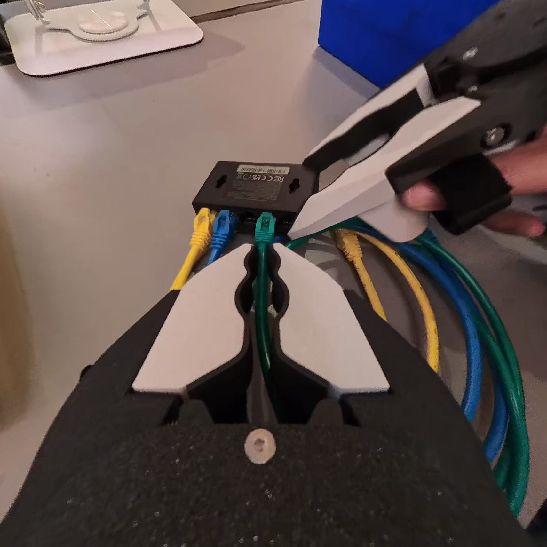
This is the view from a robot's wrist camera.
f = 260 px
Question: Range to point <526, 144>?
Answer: 12.1 cm

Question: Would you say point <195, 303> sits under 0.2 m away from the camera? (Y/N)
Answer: Y

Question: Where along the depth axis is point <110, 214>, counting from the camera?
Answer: 20.4 cm

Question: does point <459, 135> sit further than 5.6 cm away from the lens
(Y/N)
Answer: Y

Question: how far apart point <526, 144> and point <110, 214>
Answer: 26.2 cm

